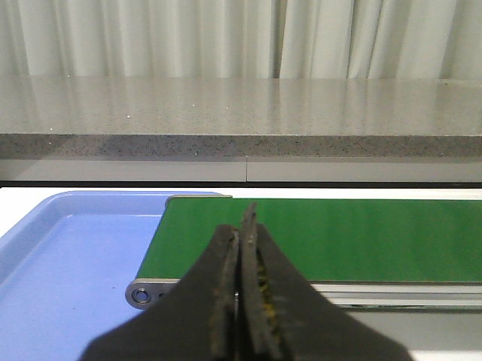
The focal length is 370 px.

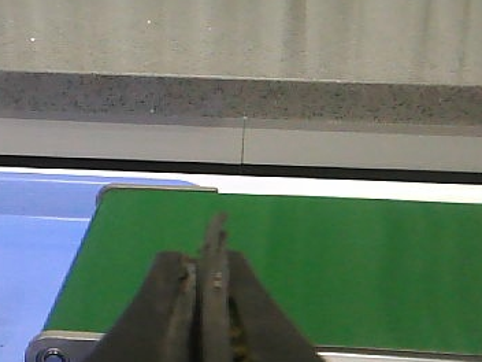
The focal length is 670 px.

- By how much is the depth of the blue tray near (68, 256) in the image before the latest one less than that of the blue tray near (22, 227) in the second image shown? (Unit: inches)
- 3.1 inches
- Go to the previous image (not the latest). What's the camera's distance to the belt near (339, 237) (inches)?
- 14.5 inches
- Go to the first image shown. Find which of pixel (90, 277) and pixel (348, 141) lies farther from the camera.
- Pixel (348, 141)
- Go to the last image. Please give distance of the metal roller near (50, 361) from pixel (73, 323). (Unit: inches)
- 0.8 inches
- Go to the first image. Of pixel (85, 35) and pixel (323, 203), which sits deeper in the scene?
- Pixel (85, 35)
